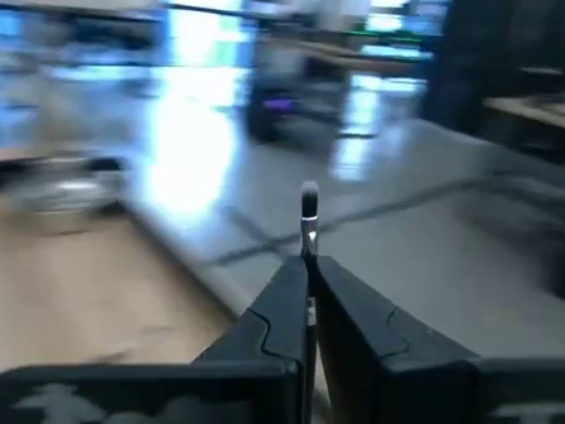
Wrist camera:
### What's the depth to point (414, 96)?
roughly 170.2in

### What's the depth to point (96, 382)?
roughly 1.3in

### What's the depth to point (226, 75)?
roughly 190.0in

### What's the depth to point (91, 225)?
roughly 21.2in

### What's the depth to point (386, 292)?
roughly 76.3in

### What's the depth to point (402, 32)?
roughly 143.4in

